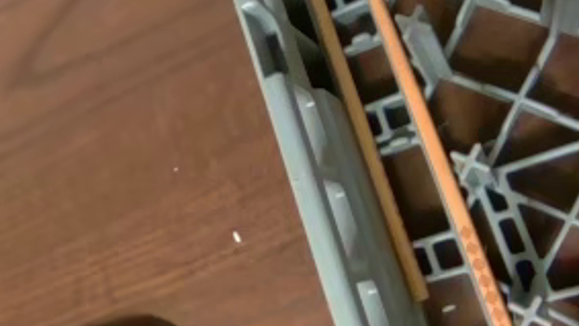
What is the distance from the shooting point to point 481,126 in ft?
1.05

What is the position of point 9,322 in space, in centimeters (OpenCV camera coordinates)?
(-17.7, 10.2, 40.0)

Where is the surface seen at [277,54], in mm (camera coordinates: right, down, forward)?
(-6, -43, 262)

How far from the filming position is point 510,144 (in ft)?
1.02

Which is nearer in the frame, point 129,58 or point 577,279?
point 577,279

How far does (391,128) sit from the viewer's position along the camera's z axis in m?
0.33

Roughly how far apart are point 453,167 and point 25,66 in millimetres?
275

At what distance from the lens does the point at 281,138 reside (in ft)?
0.82

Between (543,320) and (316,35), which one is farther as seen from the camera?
(316,35)

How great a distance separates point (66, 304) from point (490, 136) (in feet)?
0.83

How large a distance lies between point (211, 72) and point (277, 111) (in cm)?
13.3

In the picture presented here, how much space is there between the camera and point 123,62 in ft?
1.29

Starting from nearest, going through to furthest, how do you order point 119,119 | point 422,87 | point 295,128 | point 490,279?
point 295,128 < point 490,279 < point 422,87 < point 119,119

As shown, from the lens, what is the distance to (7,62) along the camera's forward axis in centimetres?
42.3

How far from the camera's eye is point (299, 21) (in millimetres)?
327

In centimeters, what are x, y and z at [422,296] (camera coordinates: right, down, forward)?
(5.6, 5.8, 30.5)

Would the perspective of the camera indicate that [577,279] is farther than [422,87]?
No

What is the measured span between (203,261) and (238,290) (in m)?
0.03

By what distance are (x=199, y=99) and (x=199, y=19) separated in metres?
0.05

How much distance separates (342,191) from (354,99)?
7.2 cm

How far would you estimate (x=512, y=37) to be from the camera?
320mm

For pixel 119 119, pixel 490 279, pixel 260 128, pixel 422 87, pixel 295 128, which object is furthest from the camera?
pixel 119 119

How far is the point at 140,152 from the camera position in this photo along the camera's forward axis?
1.257 feet
